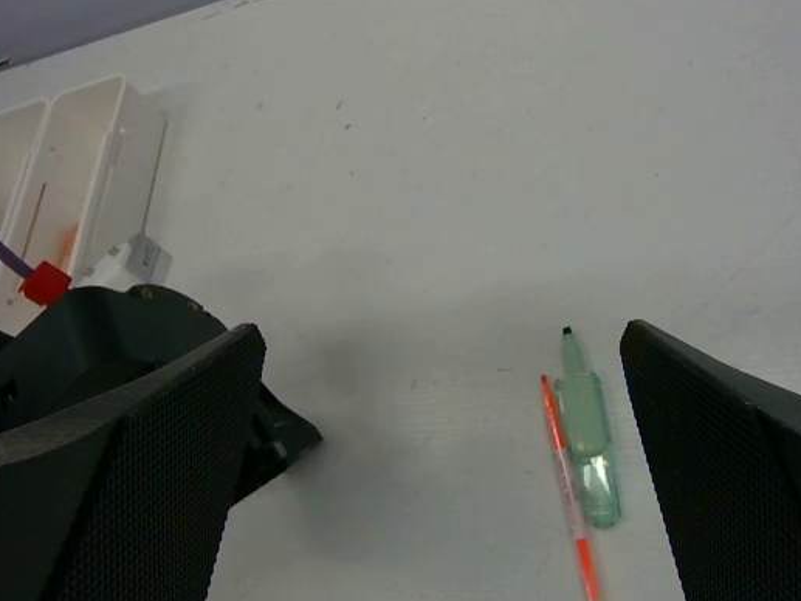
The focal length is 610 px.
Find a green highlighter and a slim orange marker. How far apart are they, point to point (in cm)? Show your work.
Green highlighter: at (578, 389), depth ≈ 35.4 cm
Slim orange marker: at (575, 515), depth ≈ 33.6 cm
Difference in the image plane ≈ 6.6 cm
Depth difference = 35.4 - 33.6 = 1.8 cm
Total distance = sqrt(difference in the image plane^2 + depth difference^2) = sqrt(6.6^2 + 1.8^2) = 6.8 cm
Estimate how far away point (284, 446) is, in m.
0.33
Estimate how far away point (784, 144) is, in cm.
37.9
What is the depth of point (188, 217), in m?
0.55
